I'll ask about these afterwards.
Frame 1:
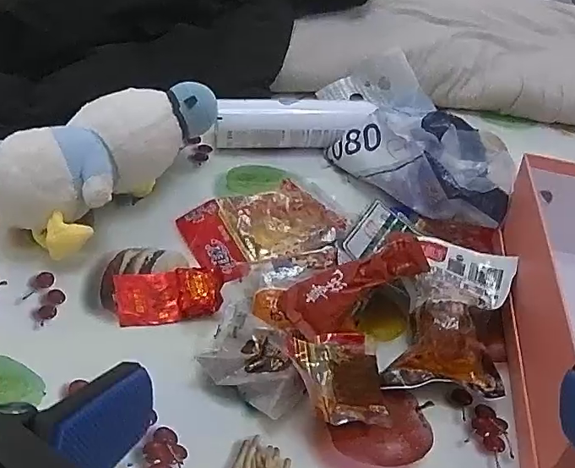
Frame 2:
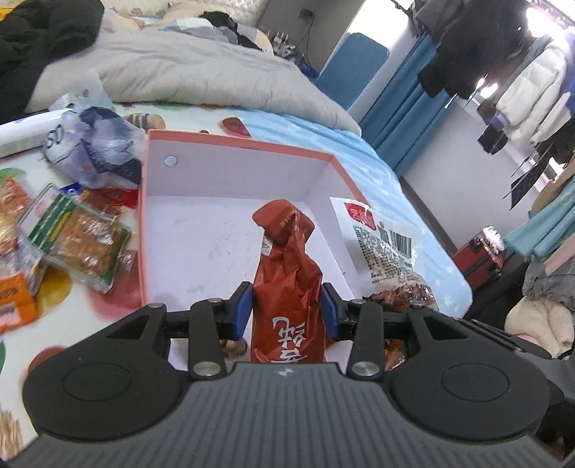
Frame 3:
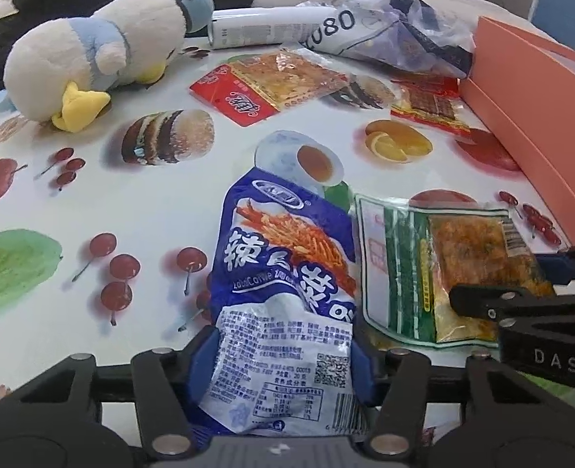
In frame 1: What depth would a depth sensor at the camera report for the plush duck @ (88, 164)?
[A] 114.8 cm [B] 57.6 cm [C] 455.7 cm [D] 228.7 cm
[B] 57.6 cm
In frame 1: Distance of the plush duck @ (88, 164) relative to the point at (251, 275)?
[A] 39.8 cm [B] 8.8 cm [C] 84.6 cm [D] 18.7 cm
[D] 18.7 cm
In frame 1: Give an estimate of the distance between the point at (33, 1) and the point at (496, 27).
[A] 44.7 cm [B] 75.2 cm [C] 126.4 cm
[B] 75.2 cm
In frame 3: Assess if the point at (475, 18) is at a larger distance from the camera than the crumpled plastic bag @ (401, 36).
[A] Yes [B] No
[A] Yes
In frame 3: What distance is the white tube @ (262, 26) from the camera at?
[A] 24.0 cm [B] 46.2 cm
[B] 46.2 cm
